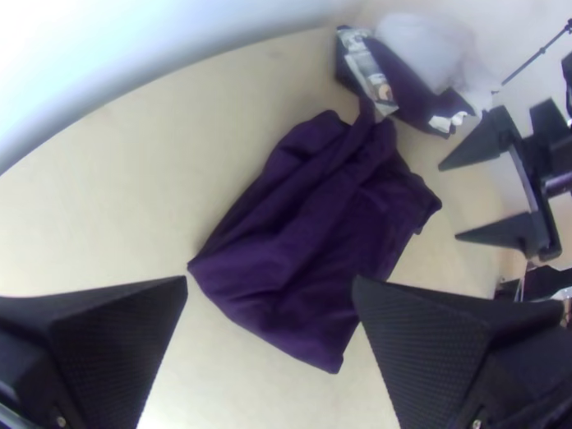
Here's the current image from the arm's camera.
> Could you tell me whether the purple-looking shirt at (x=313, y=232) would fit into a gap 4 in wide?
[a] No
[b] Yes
a
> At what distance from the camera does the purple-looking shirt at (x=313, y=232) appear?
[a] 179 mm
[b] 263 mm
b
